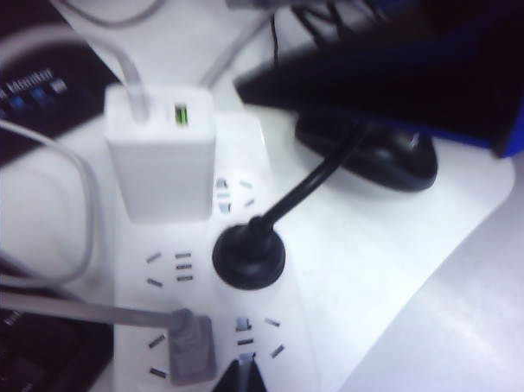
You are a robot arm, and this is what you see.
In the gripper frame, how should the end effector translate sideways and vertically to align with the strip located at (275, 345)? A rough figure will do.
1 cm to the right, then 7 cm down
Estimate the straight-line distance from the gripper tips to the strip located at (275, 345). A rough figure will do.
around 10 cm
